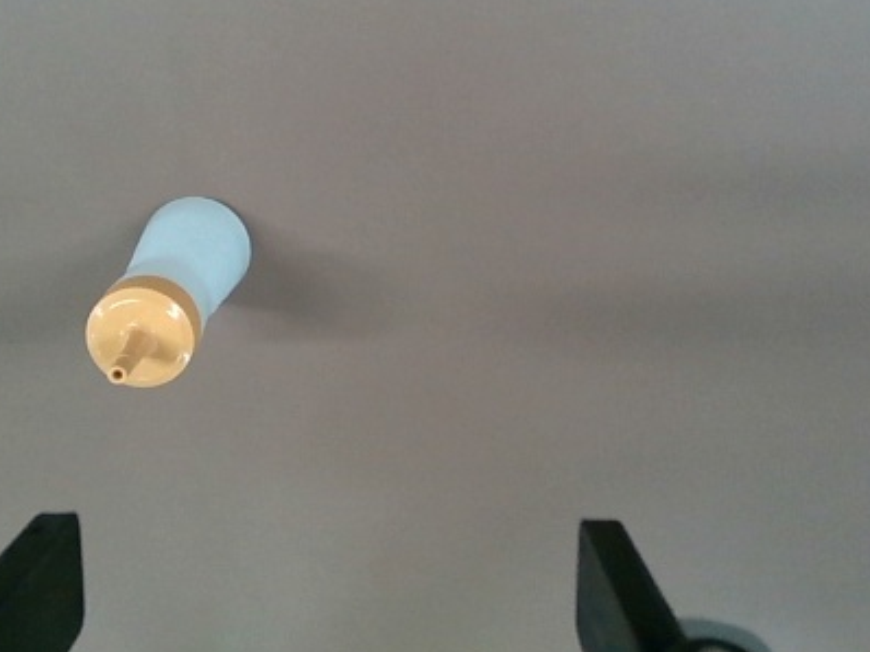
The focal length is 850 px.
Determine the axial distance between the fingertips and the sauce near (173, 292). Measure in cm. Format: JSON -> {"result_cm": 25.7}
Is the sauce near (173, 292) found on the right side of the jaws from the camera's view? Format: JSON -> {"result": false}
